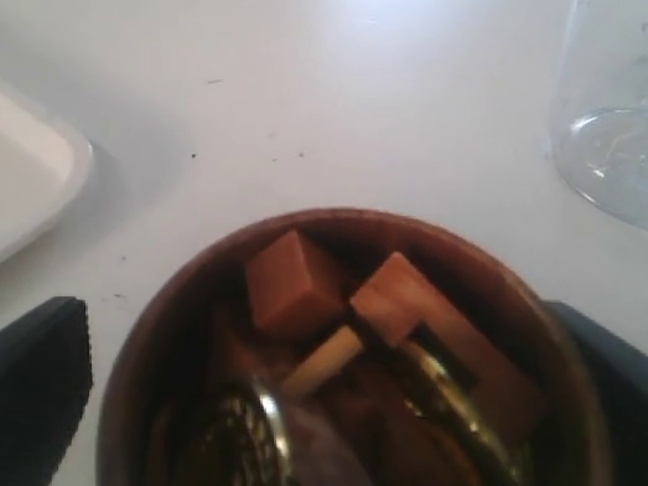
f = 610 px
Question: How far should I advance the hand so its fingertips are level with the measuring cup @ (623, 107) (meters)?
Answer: about 0.085 meters

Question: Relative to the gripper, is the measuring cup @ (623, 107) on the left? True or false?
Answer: false

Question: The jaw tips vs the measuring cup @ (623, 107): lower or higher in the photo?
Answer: lower

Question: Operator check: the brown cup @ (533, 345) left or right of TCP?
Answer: right

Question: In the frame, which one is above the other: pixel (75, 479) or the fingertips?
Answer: the fingertips

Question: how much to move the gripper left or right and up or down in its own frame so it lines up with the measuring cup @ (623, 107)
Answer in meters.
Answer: 0.100 meters to the right, then 0.023 meters up

